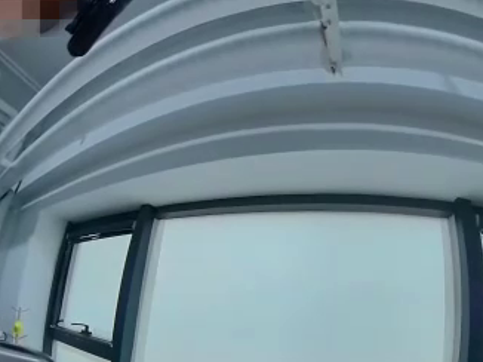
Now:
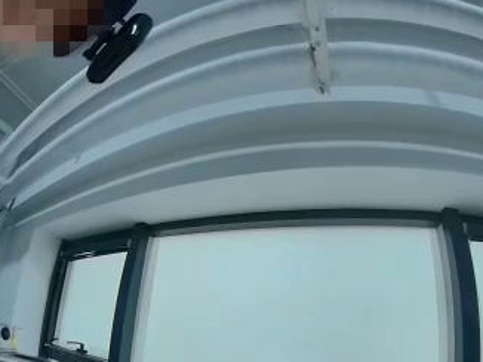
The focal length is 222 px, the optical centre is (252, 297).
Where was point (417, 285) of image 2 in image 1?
[425, 277]
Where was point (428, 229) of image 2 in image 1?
[440, 219]
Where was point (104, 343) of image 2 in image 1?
[108, 325]
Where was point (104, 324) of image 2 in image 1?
[108, 306]
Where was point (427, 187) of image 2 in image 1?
[441, 176]
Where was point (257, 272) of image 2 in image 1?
[262, 257]
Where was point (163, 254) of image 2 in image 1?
[169, 236]
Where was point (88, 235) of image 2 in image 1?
[93, 217]
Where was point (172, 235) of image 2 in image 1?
[178, 217]
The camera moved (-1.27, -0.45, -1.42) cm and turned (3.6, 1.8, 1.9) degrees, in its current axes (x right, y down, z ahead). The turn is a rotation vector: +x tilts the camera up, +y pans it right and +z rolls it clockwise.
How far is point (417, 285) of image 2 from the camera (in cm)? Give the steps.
Match in image 1: (425, 277)
Lens distortion: too large to triangulate
Depth by eye: about 89.4 cm
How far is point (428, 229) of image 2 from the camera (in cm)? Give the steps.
Match in image 1: (440, 219)
Lens distortion: too large to triangulate
Depth by eye: about 91.7 cm
